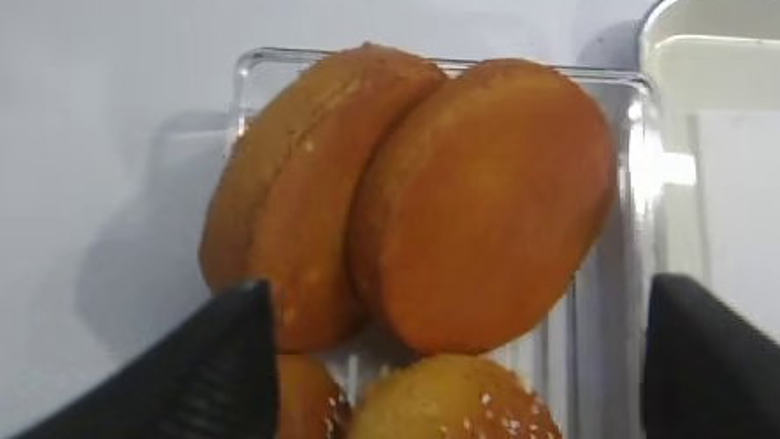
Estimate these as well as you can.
Along the gripper's forward direction, how far do the fingertips have left to the bun halves at column 483, row 202? -> 12.9 centimeters.
distance left right from fingers to the bun halves at column 483, row 202? -> Right: 1.0 centimeters.
